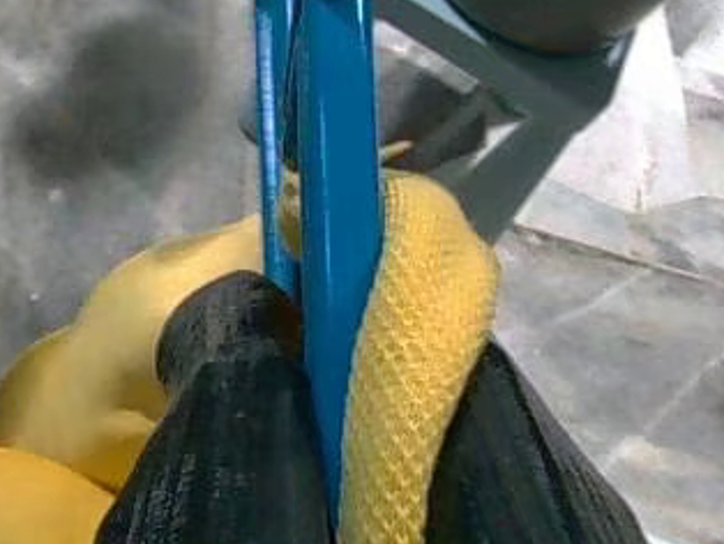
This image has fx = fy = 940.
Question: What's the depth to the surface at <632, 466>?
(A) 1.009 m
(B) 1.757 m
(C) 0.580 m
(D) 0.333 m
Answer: A

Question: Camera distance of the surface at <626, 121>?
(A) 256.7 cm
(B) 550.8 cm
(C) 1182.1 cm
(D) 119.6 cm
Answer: D

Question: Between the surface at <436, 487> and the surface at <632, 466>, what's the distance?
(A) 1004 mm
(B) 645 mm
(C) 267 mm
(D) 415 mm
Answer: A

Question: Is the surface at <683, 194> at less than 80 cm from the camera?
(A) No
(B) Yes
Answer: A

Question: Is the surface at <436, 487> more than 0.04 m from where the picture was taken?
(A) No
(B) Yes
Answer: B

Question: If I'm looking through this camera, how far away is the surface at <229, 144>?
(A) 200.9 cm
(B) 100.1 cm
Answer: B

